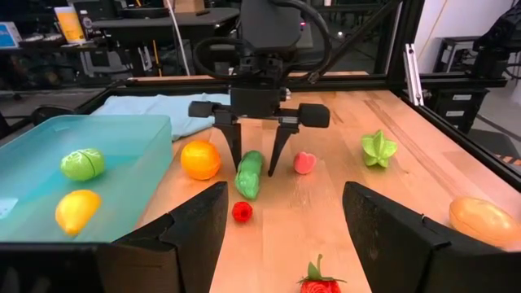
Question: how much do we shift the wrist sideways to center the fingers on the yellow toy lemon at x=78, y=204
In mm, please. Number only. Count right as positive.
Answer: -202

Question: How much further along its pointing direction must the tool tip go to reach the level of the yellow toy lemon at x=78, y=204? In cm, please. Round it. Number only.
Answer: 14

